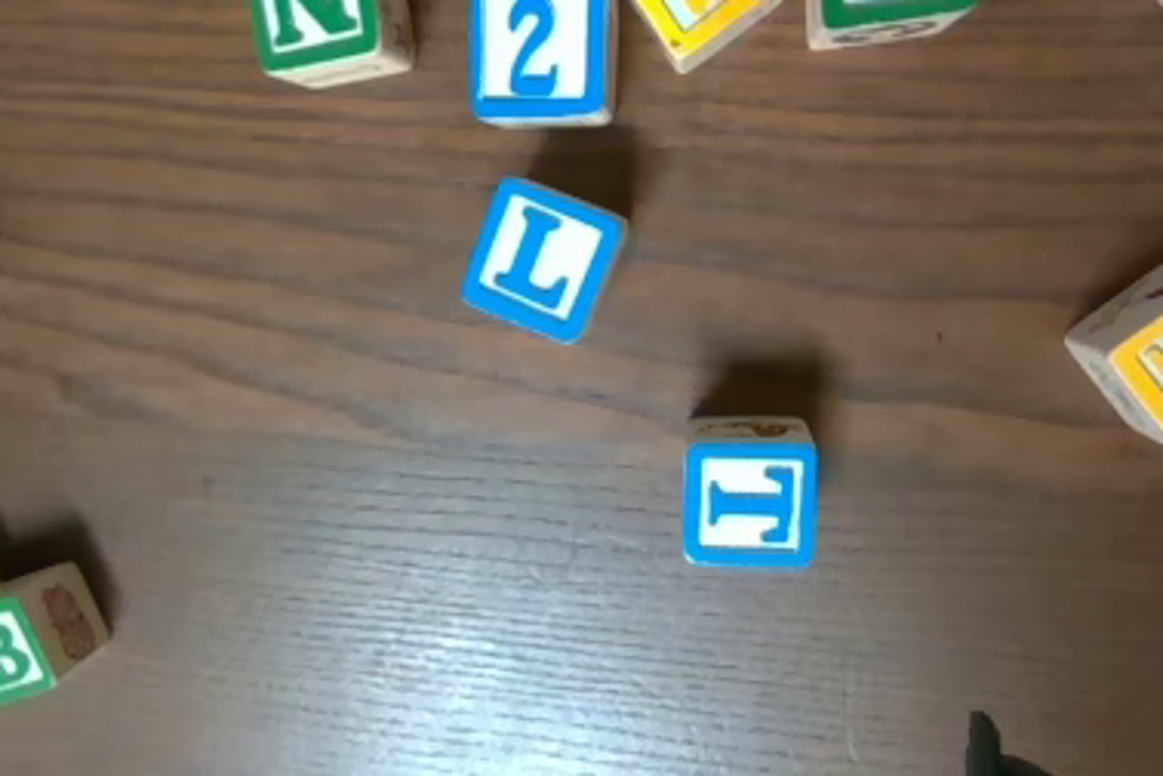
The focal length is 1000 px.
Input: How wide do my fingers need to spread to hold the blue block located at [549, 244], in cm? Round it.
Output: 3cm
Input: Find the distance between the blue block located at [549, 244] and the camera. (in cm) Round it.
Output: 23cm
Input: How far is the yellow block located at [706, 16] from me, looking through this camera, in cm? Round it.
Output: 21cm
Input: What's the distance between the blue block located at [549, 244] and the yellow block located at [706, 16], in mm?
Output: 57mm
